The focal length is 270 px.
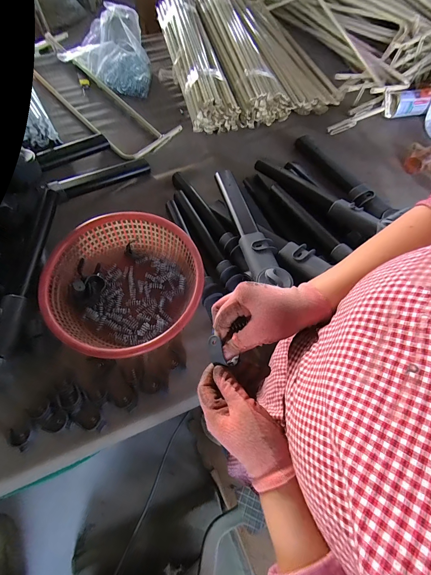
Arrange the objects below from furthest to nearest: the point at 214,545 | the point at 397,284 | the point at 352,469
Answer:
the point at 214,545 > the point at 397,284 > the point at 352,469

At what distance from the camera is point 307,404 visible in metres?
0.22

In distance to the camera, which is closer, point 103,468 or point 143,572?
point 143,572

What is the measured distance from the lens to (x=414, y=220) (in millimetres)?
302

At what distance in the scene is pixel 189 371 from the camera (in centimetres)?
54.2

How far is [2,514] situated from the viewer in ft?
3.19

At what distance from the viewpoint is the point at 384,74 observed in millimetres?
892

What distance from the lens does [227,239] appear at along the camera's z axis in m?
0.61

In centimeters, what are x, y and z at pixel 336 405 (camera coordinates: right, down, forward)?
(8.0, 7.9, 18.2)

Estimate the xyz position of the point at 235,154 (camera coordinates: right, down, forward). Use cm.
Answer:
(5.9, -39.0, 81.0)

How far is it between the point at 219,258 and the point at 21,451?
0.51m

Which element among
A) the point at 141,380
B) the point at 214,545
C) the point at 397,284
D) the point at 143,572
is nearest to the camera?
the point at 397,284

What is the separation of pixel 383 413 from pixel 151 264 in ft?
1.79

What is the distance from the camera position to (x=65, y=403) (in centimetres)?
49.2

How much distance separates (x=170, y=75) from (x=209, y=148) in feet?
1.14

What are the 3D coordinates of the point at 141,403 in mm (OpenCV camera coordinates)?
(-138, 215, 498)

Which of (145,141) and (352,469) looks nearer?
(352,469)

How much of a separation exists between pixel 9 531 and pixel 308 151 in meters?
1.64

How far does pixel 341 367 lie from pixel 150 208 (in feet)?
2.13

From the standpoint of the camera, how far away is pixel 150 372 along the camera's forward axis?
52.5cm

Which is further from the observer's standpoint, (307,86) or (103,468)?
(103,468)

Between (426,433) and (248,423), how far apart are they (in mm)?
163

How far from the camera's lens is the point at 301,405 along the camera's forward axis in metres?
0.23
